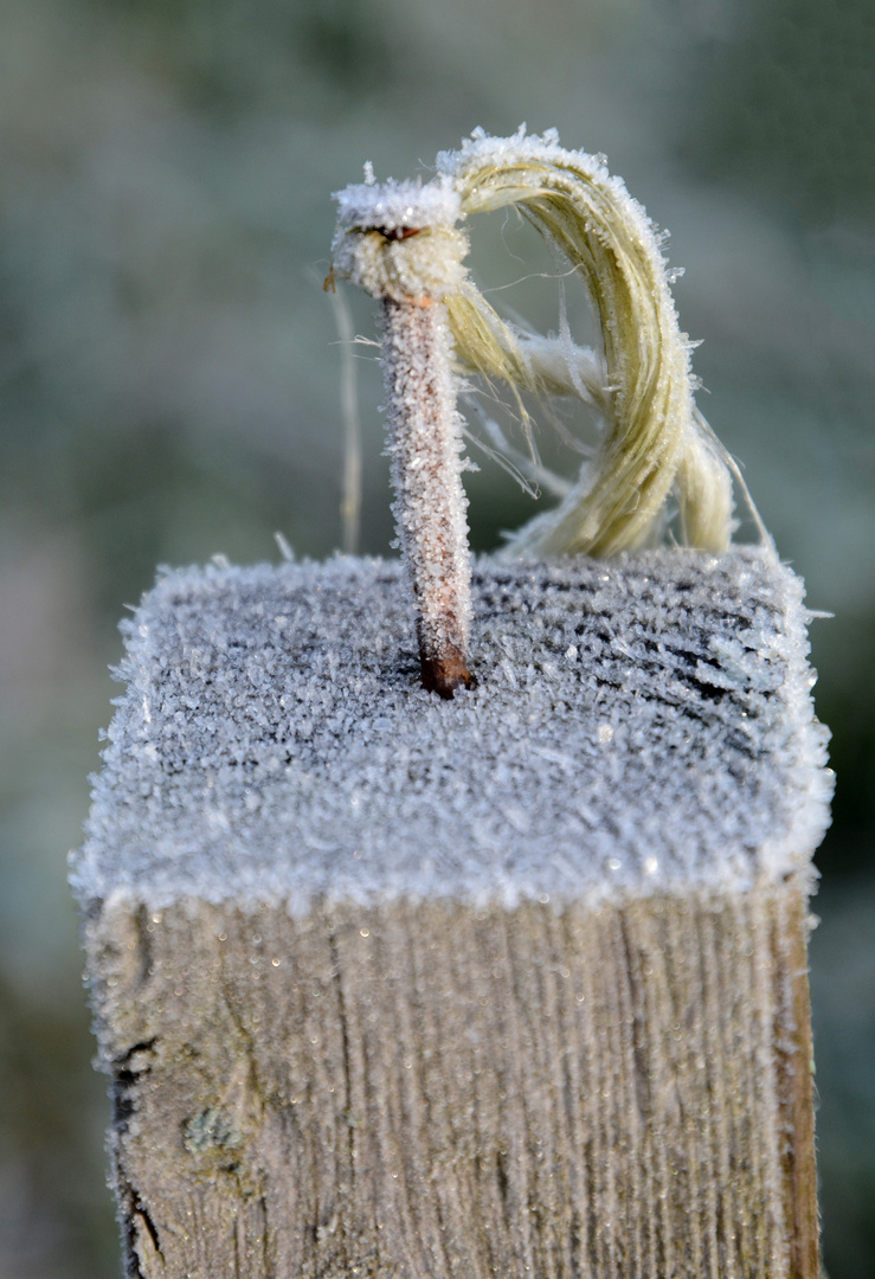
Question: From the camera, how far is the frost-covered nail at 417,399? Give it in inches. Digits only.
Answer: 3.5

